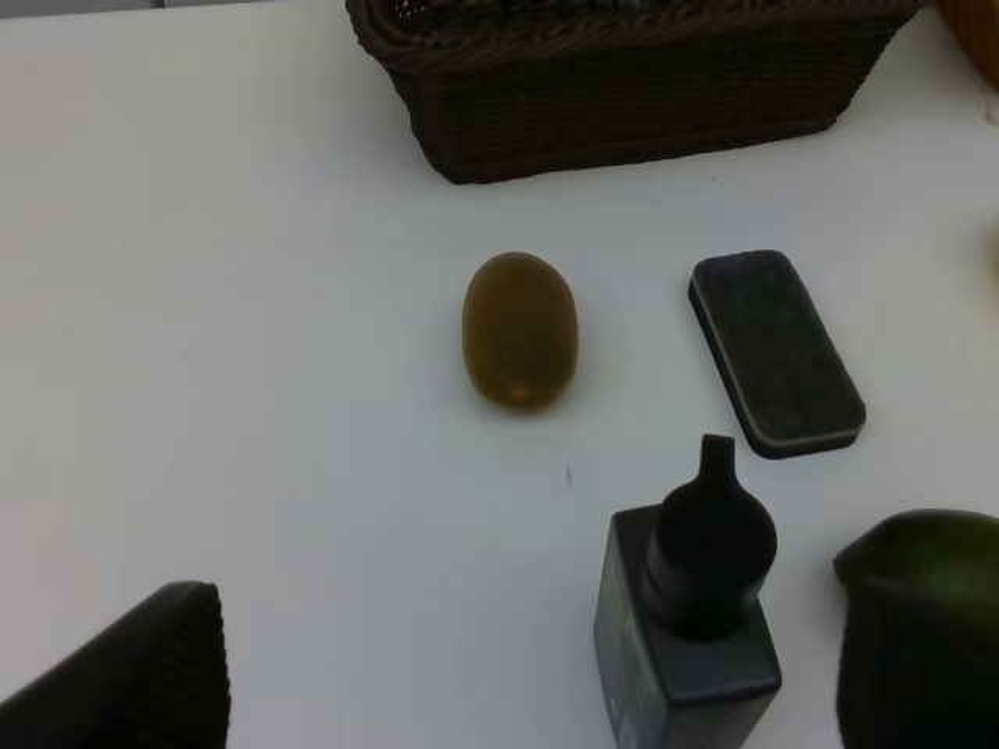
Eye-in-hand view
Prompt: Next, the distance between the whole avocado at (x=921, y=554) and the kiwi at (x=519, y=328). A rough figure will do. Write numbers in words.
Response: One hundred eighty-seven millimetres.

Prompt: Check which of the pump bottle and the kiwi is farther from the camera.
Response: The kiwi.

Prompt: Depth of the whole avocado from the viewer? A rough figure will do. Write numbers in words.
Response: Three hundred fifty-two millimetres.

Prompt: How much jaw opening does the kiwi require? A rough figure will do. Write numbers in words.
Response: Fifty-three millimetres.

